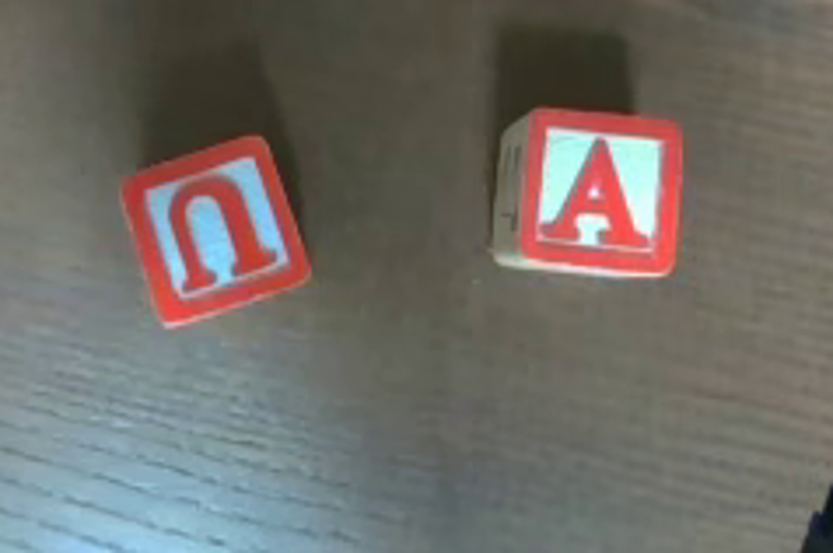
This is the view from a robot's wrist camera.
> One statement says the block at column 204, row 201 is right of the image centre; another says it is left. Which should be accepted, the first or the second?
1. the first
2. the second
2. the second
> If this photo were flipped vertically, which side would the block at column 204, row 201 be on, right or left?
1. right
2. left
2. left
